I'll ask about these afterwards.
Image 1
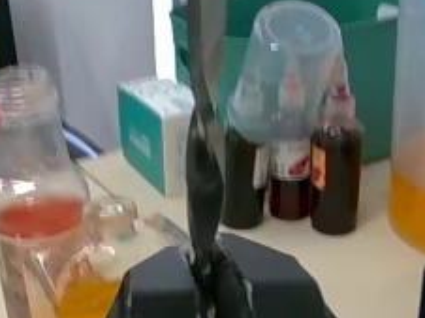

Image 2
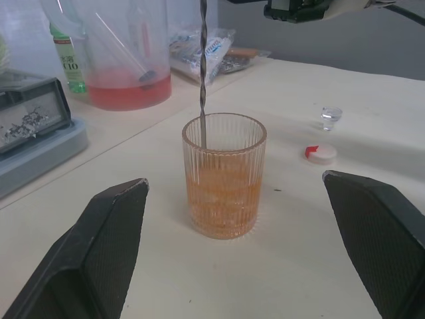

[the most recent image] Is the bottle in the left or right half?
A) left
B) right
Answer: A) left
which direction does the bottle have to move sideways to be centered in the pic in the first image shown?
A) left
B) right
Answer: A) left
